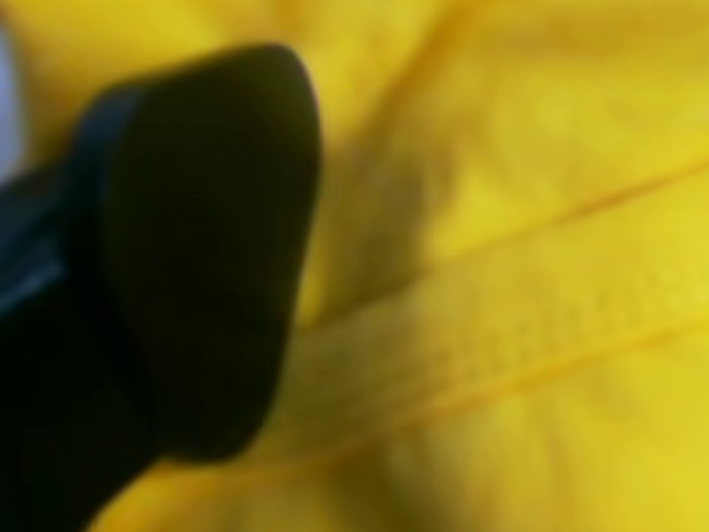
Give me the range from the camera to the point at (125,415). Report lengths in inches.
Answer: 3.4 in
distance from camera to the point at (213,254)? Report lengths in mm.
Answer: 90 mm
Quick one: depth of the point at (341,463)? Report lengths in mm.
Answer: 99 mm
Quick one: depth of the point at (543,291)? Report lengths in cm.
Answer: 9.1 cm
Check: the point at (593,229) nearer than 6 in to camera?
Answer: yep
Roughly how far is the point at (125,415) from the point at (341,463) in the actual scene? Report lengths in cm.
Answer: 2.2 cm
